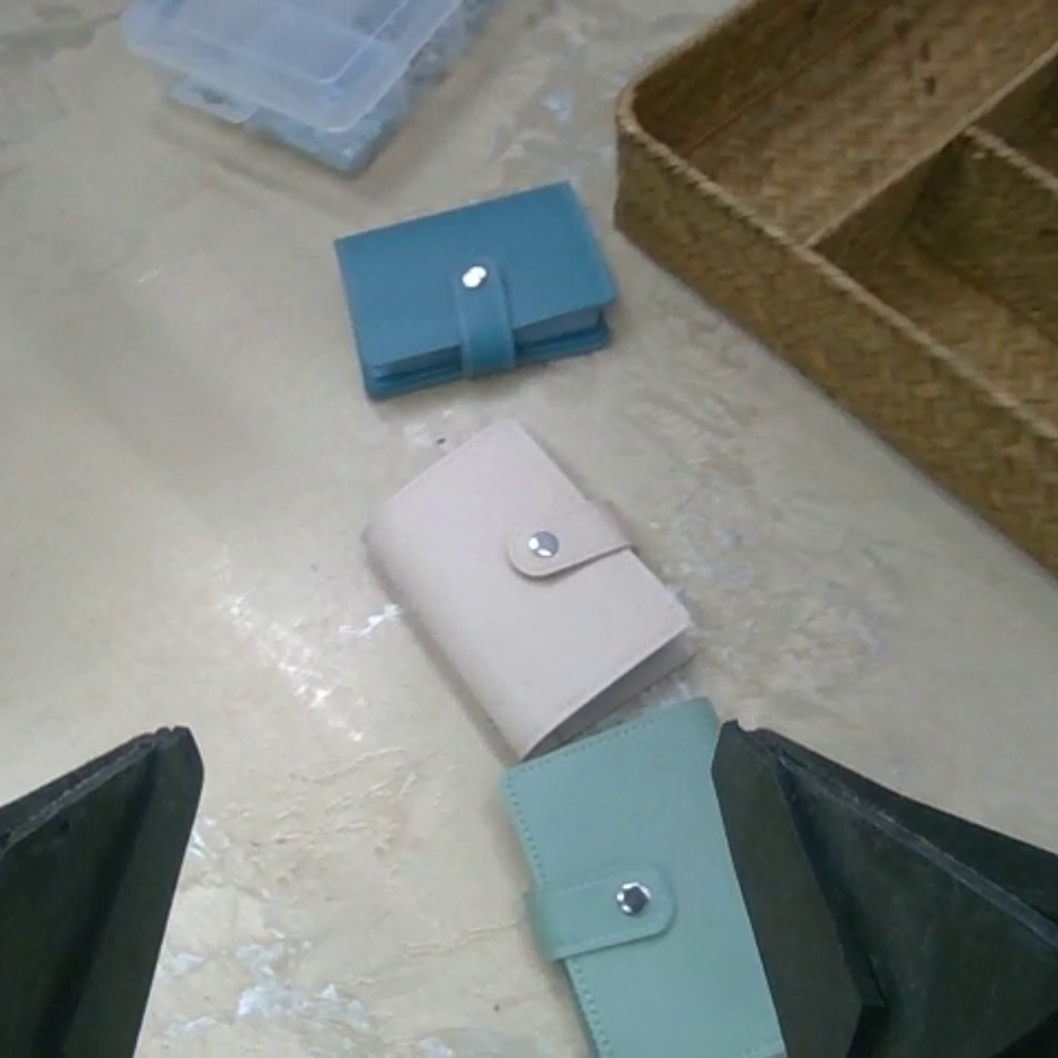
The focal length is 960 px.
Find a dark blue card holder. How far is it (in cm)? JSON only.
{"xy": [481, 285], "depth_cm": 38.7}
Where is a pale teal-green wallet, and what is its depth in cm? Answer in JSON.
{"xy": [635, 902], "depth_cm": 29.0}
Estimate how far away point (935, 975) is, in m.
0.08
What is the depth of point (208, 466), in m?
0.40
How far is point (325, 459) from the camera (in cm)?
39.1
